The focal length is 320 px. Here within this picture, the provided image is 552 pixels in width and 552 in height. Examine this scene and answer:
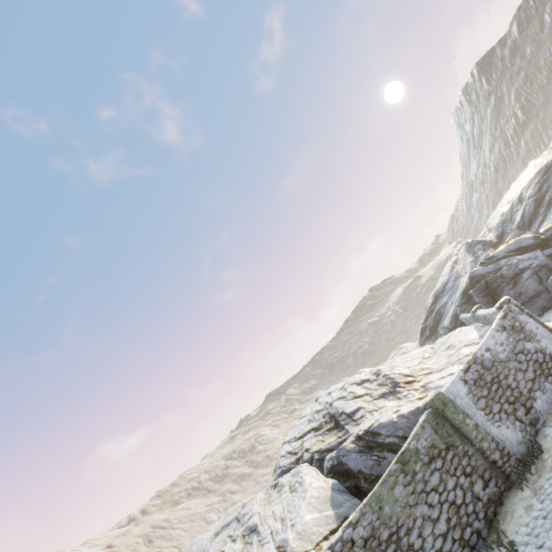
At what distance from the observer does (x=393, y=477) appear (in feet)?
30.9

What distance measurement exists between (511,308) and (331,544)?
1114 cm

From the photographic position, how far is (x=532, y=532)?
746 centimetres

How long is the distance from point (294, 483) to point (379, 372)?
409 inches

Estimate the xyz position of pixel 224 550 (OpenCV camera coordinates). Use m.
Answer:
(-1.76, 9.77, 11.45)

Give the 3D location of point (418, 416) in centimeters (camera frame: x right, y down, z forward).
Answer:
(566, 554, 1236)

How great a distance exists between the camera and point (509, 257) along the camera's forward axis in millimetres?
21849

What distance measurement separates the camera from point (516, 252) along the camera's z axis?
2175cm

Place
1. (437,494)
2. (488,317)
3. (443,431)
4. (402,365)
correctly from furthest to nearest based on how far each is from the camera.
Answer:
(402,365), (488,317), (443,431), (437,494)

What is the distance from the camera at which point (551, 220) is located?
23.7m

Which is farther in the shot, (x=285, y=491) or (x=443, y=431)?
(x=285, y=491)

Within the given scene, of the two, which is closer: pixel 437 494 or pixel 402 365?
pixel 437 494

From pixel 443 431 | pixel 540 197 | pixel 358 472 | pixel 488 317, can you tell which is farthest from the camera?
pixel 540 197

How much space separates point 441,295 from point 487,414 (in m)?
22.4

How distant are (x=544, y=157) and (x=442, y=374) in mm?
28040

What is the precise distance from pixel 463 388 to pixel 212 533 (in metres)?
12.5

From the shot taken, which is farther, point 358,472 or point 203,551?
point 203,551

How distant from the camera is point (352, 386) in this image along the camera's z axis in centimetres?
2142

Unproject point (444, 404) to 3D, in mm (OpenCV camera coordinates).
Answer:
(5729, 4364, 10525)

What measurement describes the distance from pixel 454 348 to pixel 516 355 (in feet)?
26.4

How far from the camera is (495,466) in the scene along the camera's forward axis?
9659 mm

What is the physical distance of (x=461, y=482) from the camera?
30.9 feet

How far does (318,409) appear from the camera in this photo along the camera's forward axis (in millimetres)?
22190
